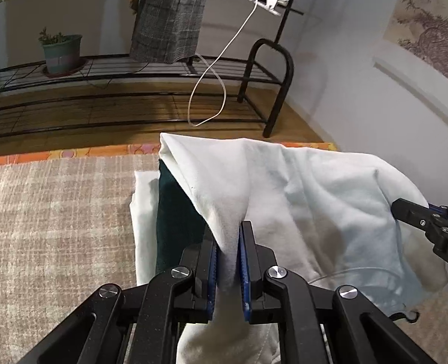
Under 40 centimeters from the camera, the checked beige blanket near (x=31, y=217)? (Y/N)

Y

nearer the camera? the folded white cloth near (x=143, y=217) or point (x=297, y=25)

folded white cloth near (x=143, y=217)

ok so the black metal rack near (x=106, y=97) and the potted plant near (x=61, y=52), which one is further away from the camera in this shot

black metal rack

At what distance from the camera does the dark green cloth near (x=175, y=217) appear (centimeters)? Number only.

15.4

What's the distance to point (x=181, y=45) from the camera position (centimeters)? Number only.

53.4

Camera-to-point (x=305, y=86) range (centimeters)? Number only.

117.4

For this image, determine the depth of point (x=124, y=253). Answer in centimeters. Number only.

18.6

Please report the distance between the lens and point (x=242, y=136). Answer in centimeters. Number only.

93.4

